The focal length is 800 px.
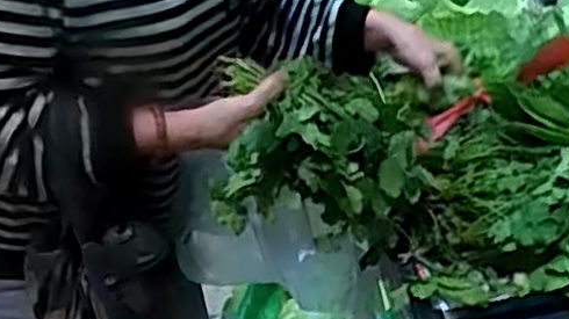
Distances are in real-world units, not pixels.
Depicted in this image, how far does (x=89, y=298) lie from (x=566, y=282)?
0.522 metres

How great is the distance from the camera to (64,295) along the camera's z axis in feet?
2.767

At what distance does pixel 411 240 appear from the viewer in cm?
100.1

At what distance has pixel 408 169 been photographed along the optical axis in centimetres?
84.2

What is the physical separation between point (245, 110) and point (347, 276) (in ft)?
0.748

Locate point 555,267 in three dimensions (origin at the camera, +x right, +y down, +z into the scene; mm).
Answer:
(311, 124, 892)

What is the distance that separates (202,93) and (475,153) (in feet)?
1.081

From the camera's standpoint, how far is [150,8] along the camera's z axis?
0.852 m

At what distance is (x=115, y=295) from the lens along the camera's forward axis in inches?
33.03

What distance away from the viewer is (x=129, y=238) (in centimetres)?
86.3

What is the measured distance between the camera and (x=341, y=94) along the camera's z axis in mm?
860

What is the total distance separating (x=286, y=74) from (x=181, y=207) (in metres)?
0.247

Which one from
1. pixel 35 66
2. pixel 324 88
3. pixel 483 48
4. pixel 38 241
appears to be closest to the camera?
pixel 35 66

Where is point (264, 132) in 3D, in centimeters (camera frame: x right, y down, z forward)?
(-1.9, -2.6, 78.1)

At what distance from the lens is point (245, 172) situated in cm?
80.6

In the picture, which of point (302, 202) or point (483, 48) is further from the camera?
point (483, 48)

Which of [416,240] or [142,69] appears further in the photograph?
[416,240]

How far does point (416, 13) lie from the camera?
1.497m

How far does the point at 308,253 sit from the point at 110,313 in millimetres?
219

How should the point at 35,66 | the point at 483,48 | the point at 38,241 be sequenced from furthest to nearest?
the point at 483,48 > the point at 38,241 > the point at 35,66

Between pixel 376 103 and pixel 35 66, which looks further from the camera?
pixel 376 103

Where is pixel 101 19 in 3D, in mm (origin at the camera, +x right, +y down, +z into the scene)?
(-181, -139, 812)

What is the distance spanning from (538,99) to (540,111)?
0.017 m
